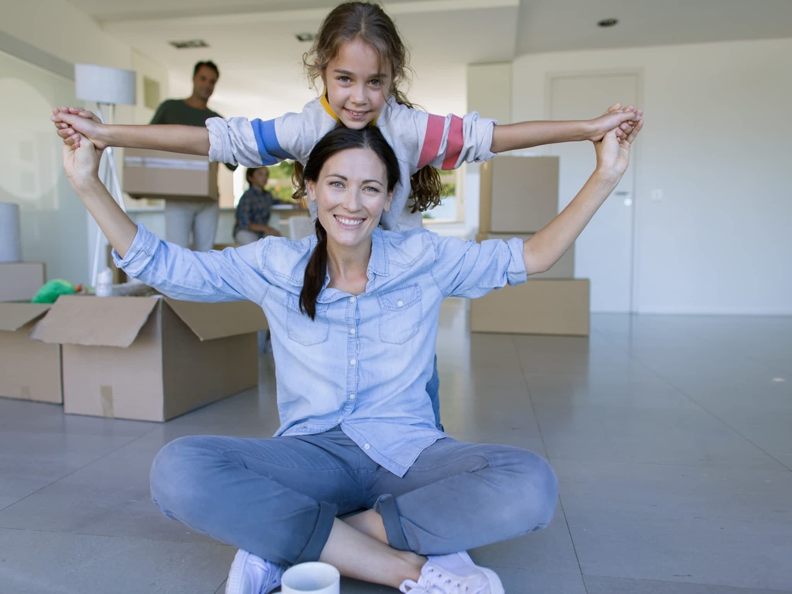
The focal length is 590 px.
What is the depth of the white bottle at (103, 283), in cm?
204.7
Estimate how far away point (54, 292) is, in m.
2.242
